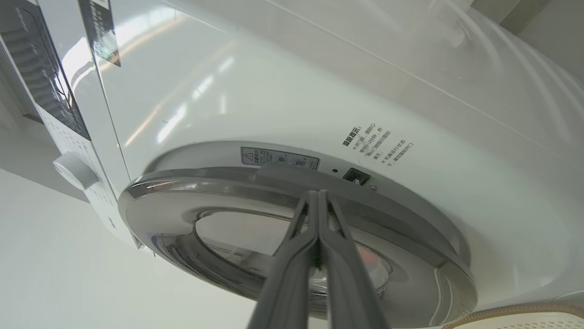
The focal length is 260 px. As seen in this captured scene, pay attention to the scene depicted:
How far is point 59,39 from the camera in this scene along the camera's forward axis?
208mm

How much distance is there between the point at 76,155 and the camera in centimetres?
34.5

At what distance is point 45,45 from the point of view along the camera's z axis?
0.726 ft

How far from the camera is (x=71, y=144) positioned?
0.325 metres

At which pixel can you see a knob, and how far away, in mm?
[74,170], 349 mm

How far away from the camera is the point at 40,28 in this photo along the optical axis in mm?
212
